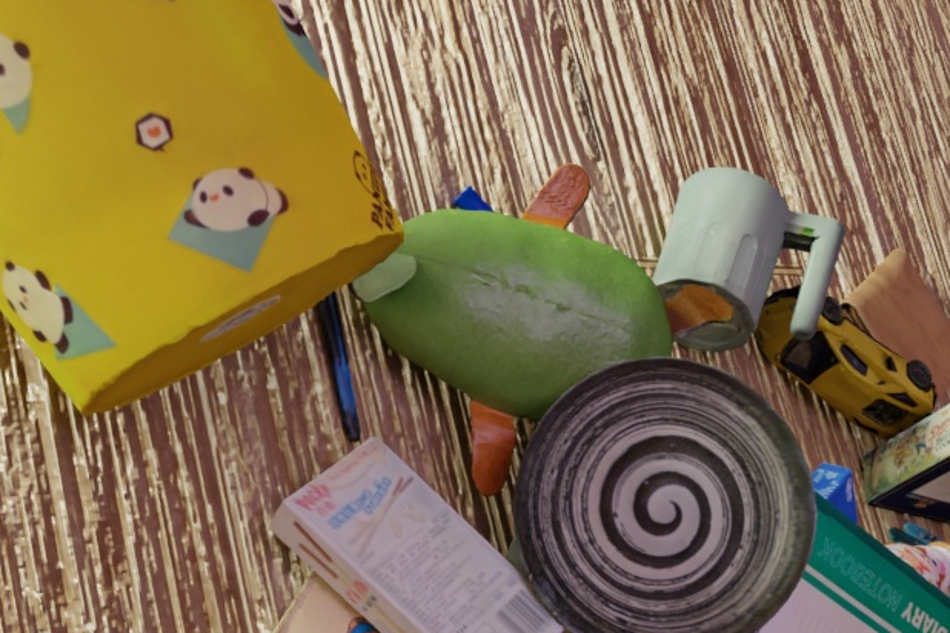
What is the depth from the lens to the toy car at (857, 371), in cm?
104.5
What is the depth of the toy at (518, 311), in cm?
86.8
